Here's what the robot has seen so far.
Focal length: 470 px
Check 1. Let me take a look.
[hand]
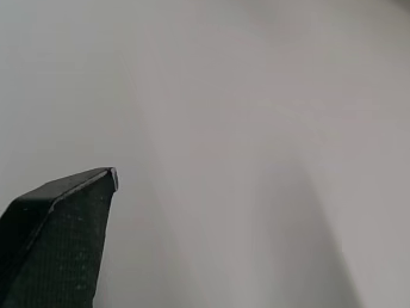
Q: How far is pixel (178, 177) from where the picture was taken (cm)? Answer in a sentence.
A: Pixel (178, 177) lies at roughly 15.6 cm from the camera.
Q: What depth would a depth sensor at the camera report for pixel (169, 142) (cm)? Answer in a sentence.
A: Seen from the camera, pixel (169, 142) lies at a depth of 16.4 cm.
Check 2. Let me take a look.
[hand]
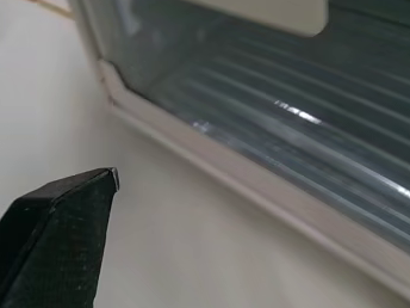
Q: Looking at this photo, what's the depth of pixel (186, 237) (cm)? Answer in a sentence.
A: Relative to the camera, pixel (186, 237) sits at a depth of 24.1 cm.
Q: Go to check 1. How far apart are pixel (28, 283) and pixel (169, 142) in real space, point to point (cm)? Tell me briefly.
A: Straight-line distance, pixel (28, 283) to pixel (169, 142): 10.1 cm.
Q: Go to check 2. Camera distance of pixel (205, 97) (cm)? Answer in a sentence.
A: From the look of it, pixel (205, 97) is 28.5 cm from the camera.
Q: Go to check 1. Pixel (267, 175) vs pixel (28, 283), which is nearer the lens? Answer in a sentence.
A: Between pixel (267, 175) and pixel (28, 283), the one more in the foreground is pixel (28, 283).
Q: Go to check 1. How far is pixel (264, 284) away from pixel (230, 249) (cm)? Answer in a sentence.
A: The straight-line distance between pixel (264, 284) and pixel (230, 249) is 1.5 cm.
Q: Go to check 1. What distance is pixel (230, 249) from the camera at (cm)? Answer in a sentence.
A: Relative to the camera, pixel (230, 249) sits at a depth of 14.0 cm.
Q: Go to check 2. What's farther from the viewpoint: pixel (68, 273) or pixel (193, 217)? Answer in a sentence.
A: Of pixel (68, 273) and pixel (193, 217), the more distant from the viewpoint is pixel (193, 217).
